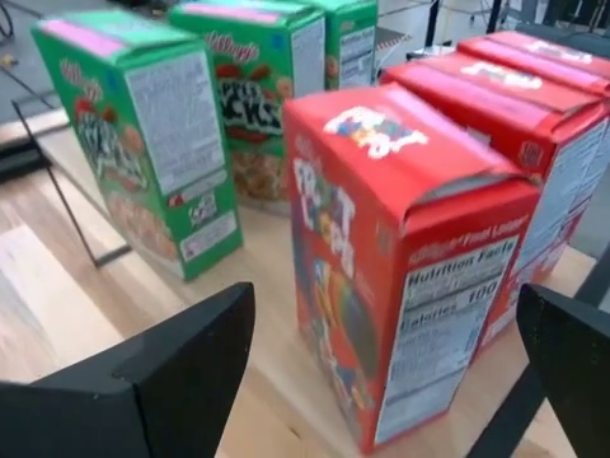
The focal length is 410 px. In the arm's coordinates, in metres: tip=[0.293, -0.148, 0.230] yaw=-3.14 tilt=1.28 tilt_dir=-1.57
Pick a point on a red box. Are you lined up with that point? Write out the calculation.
Red box: at (539, 120)
Where the gripper would land, going straight down: (391, 302)
Gap right in the picture: about 0.047 m
Gap up in the picture: about 0.046 m
Picture right, in the arm's axes = (cos(yaw), sin(yaw)) = (cos(-3.14), sin(-3.14)) = (-1.000, -0.002)
Picture up, in the arm's axes = (-sin(yaw), cos(yaw)) = (0.002, -1.000)
Move = gap right * picture right + gap up * picture up = 0.047 * (-1.000, -0.002) + 0.046 * (0.002, -1.000) = (-0.047, -0.046) m
New position = tip + move = (0.293, -0.148) + (-0.047, -0.046) = (0.246, -0.194) m
Distance to move = sqrt((-0.047)^2 + (-0.046)^2) = 0.066 m
Lined up (within 0.02 m)? 0.066 >= 0.02, so no
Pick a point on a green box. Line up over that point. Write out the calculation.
Green box: at (126, 64)
Where the gripper would land, going straight down: (391, 302)
Gap right in the picture: about -0.096 m
Gap up in the picture: about 0.085 m
Picture right, in the arm's axes = (cos(yaw), sin(yaw)) = (cos(-3.14), sin(-3.14)) = (-1.000, -0.002)
Picture up, in the arm's axes = (-sin(yaw), cos(yaw)) = (0.002, -1.000)
Move = gap right * picture right + gap up * picture up = -0.096 * (-1.000, -0.002) + 0.085 * (0.002, -1.000) = (0.096, -0.085) m
New position = tip + move = (0.293, -0.148) + (0.096, -0.085) = (0.389, -0.233) m
Distance to move = sqrt(0.096^2 + (-0.085)^2) = 0.128 m
Already lined up (within 0.02 m)? 0.128 >= 0.02, so no
